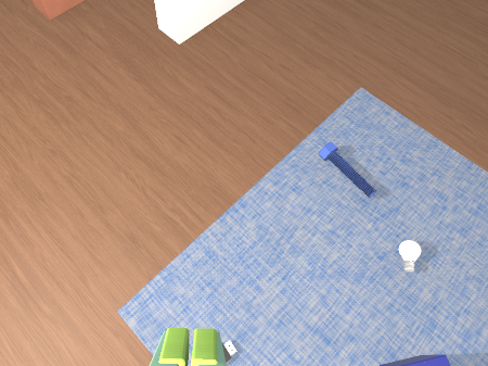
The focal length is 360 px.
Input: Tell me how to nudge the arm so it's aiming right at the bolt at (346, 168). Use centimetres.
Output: right: 19.9 centimeters, up: 4.8 centimeters
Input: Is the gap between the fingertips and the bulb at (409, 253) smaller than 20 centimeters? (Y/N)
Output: N
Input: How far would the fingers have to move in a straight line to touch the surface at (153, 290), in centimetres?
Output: 32.2 centimeters
